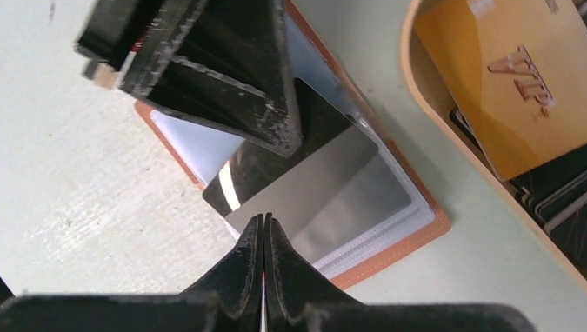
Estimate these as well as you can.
> Is the distance from the camera to the orange-yellow credit card at pixel (x=521, y=59) greater than the distance to the surface at (x=30, y=167)?
(1) Yes (2) No
(2) No
> Is the distance from the camera to the silver credit card at pixel (x=322, y=182) greater than the distance to the surface at (x=91, y=235)?
(1) Yes (2) No
(2) No
> Is the distance from the camera to the surface at (x=224, y=120) greater than the distance to the surface at (x=393, y=116)?
(1) Yes (2) No
(2) No
> Is the distance from the camera to the surface at (x=306, y=99) greater than the distance to the surface at (x=140, y=32)?
(1) Yes (2) No
(1) Yes
> For this image, determine the depth of the surface at (x=417, y=268).
(1) 21 centimeters (2) 39 centimeters
(1) 21 centimeters
